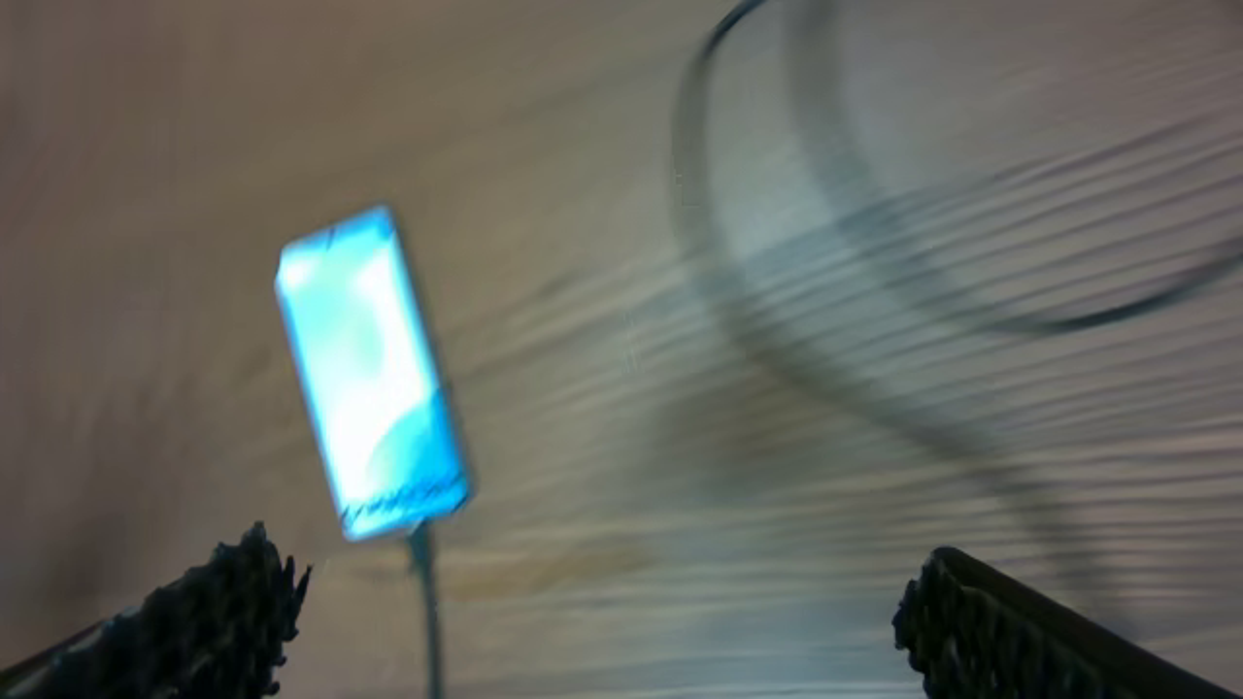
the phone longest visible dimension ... 161 millimetres
